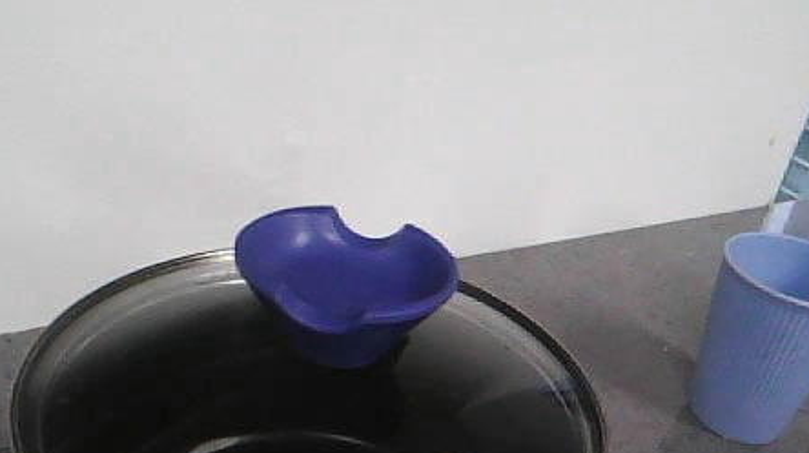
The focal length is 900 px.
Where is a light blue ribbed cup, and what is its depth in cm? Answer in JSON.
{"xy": [778, 362], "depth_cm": 48.8}
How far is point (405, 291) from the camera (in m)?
0.250
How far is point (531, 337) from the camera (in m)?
0.303
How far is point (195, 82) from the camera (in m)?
0.466
